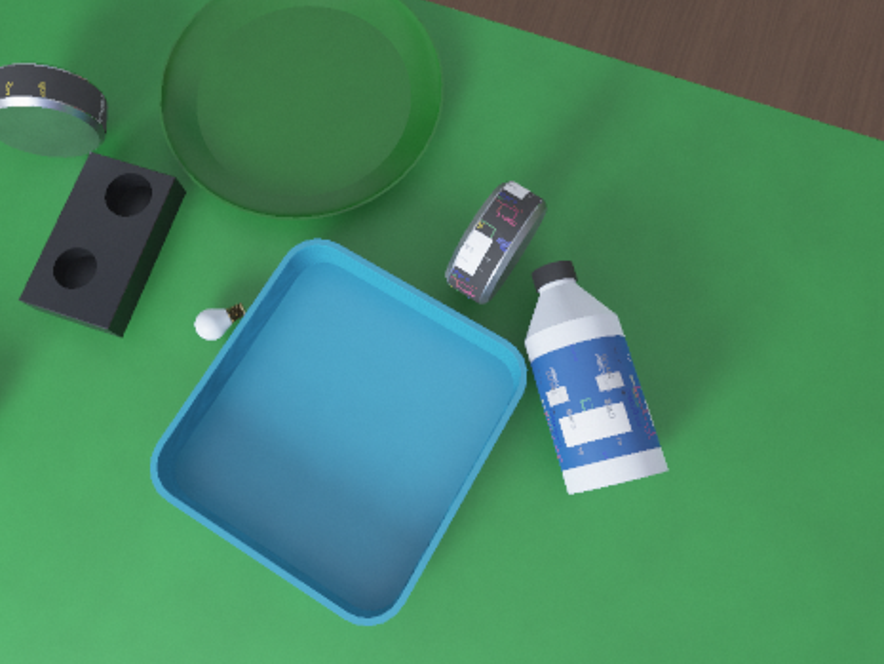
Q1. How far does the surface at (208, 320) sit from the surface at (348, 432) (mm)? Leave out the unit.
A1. 129

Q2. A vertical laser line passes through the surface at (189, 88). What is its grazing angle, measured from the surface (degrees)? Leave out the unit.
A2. 66

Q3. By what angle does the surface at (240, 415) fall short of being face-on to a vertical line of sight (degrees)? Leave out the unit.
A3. 0

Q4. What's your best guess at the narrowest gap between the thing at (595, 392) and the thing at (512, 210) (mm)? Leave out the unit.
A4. 14

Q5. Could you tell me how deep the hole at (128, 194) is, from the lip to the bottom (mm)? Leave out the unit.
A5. 23

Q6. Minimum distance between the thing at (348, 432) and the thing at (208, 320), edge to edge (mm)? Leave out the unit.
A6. 9

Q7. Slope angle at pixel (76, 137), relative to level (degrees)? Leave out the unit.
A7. 90

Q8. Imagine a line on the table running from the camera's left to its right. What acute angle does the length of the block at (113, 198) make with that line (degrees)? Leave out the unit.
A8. 73

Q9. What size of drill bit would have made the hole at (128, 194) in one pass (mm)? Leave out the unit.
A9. 36

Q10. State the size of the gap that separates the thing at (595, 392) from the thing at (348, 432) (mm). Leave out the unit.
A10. 6

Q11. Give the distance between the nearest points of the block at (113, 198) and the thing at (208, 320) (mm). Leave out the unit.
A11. 53

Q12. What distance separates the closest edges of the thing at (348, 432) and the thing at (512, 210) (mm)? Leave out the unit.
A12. 15

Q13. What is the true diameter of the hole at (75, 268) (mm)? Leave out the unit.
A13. 32

